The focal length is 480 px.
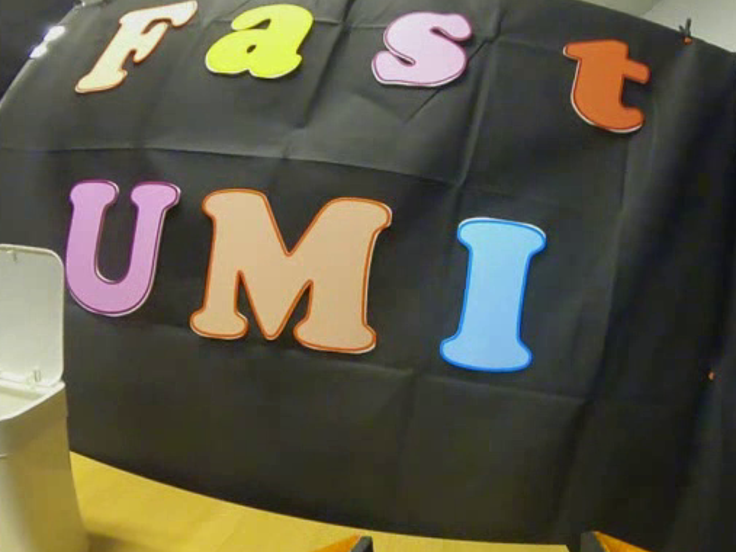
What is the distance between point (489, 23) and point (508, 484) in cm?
104.1

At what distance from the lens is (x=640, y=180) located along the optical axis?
2.608 feet

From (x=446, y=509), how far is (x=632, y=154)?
84.7 centimetres

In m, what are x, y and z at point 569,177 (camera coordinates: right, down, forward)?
(0.356, -0.219, 0.812)

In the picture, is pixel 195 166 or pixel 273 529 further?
pixel 195 166

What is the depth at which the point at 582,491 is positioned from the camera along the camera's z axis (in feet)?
2.327

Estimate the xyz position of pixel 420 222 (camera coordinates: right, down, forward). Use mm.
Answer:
(86, -104, 808)

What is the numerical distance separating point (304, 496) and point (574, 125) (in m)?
0.923

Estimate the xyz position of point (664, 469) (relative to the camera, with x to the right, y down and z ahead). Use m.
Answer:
(0.560, 0.406, 0.712)

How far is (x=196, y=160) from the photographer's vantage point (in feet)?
2.830

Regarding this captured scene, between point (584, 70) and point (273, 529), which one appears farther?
point (584, 70)

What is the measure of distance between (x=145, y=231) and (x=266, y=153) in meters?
0.277

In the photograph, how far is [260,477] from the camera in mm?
765

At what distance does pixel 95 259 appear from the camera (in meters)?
0.854

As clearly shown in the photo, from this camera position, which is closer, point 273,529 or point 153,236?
point 273,529

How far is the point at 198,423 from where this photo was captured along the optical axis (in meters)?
0.789

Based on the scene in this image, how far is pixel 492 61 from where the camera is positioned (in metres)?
0.857

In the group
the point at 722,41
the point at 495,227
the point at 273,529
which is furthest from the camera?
the point at 722,41

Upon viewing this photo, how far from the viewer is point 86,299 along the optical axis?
84.5 cm

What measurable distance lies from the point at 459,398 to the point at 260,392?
340 mm

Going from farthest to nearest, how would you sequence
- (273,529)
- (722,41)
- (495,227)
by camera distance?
1. (722,41)
2. (495,227)
3. (273,529)

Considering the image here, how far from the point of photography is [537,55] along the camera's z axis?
2.824ft

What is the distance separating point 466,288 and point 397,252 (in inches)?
5.31
